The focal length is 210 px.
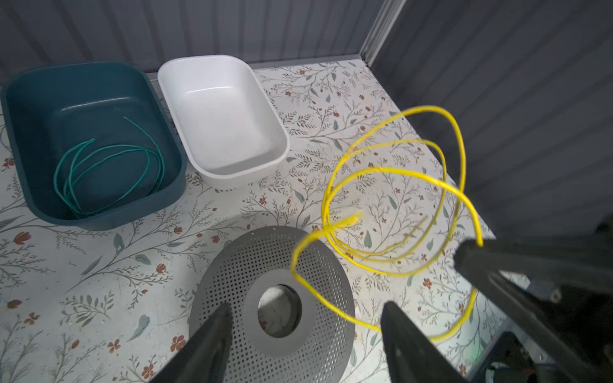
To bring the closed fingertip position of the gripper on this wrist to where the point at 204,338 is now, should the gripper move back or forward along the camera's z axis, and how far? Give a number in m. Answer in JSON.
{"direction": "back", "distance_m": 0.021}

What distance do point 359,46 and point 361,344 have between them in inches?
29.91

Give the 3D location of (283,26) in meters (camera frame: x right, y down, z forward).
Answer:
(-0.058, -0.371, 0.518)

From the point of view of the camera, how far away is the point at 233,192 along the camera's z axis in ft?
1.24

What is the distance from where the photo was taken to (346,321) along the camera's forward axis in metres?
0.28

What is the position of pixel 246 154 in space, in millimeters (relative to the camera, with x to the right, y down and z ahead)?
(-117, -66, 414)

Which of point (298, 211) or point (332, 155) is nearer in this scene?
point (298, 211)

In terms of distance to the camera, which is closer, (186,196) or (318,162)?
(186,196)

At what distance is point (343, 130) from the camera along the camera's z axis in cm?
52.2

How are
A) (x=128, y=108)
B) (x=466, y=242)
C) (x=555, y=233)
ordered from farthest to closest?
(x=555, y=233)
(x=128, y=108)
(x=466, y=242)

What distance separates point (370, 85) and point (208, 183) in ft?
1.74

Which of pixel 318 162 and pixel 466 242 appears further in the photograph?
pixel 318 162

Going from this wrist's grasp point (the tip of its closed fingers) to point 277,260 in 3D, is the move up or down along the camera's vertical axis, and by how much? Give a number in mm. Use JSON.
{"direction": "down", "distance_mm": 34}

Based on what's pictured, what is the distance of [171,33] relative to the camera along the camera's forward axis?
418 mm

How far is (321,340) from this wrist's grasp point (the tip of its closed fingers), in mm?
204

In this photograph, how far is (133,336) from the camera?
264 mm

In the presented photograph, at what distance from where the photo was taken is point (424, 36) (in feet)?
1.88

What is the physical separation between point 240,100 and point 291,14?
0.766ft

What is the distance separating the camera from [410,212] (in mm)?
474

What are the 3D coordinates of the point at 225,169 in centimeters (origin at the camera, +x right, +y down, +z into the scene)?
(-14.7, -3.7, 38.9)

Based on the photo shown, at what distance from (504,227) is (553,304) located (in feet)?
1.85

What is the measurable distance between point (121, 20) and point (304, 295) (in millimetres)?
518

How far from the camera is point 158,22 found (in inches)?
15.55

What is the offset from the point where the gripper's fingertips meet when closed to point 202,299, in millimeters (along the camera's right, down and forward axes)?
(-117, 63, 149)

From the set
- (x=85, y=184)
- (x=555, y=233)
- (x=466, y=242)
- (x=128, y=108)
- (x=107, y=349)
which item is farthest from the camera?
(x=555, y=233)

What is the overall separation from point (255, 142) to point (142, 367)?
0.35 m

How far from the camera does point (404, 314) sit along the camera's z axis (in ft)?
0.28
